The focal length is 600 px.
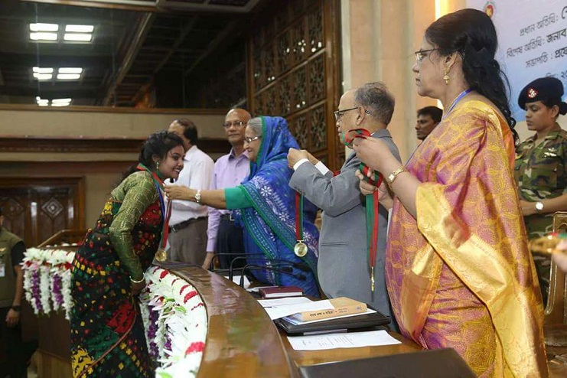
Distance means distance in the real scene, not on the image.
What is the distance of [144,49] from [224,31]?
4.52ft

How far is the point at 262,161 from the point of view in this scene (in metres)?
2.90

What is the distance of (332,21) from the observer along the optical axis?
6.16 meters

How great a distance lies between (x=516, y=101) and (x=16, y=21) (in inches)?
293

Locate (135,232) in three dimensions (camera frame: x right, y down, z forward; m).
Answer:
(-0.71, 0.21, 2.87)

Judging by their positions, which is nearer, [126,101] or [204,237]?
[204,237]

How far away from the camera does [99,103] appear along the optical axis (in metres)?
9.30

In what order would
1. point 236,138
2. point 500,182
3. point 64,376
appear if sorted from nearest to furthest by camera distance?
1. point 500,182
2. point 236,138
3. point 64,376

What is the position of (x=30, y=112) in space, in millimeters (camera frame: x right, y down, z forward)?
(-3648, -1100, 8625)

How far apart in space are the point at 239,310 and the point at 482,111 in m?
0.79

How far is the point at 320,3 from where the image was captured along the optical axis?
21.1ft

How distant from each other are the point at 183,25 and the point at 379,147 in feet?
27.0

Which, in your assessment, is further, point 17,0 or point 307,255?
point 17,0

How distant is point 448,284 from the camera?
145cm

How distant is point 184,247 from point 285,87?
3.80m

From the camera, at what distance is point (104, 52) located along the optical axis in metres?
9.57

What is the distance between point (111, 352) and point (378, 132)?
1646mm

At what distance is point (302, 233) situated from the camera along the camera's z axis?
269 cm

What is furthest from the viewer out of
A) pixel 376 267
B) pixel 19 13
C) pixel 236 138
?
pixel 19 13

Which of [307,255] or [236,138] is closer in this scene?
[307,255]

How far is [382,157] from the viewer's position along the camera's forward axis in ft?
5.08

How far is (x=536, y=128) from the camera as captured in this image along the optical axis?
3.20m

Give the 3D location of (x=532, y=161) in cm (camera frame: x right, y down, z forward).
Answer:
(132, -14, 317)
